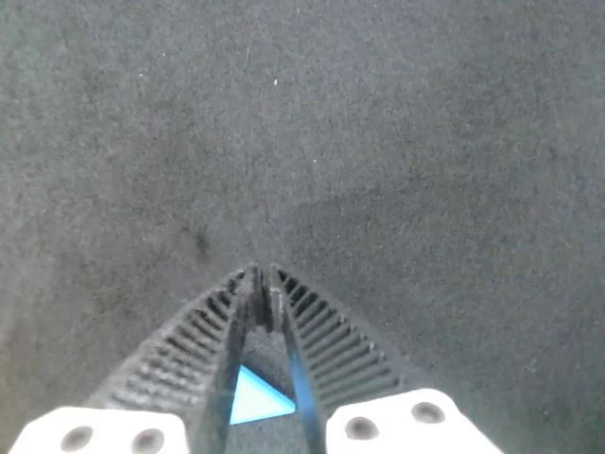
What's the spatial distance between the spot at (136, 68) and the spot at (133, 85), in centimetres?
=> 0.6 cm
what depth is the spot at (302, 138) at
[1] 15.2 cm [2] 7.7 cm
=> [1]
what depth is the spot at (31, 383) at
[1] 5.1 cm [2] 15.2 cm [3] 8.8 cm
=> [2]
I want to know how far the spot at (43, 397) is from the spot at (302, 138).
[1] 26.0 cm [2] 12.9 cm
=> [2]
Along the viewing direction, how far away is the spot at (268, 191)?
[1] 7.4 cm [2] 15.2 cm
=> [2]
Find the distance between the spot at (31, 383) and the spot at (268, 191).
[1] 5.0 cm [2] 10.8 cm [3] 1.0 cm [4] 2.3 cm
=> [2]
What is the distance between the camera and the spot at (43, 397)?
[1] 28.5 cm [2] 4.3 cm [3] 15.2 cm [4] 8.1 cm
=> [3]
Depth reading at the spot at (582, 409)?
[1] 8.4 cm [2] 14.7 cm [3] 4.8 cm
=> [2]
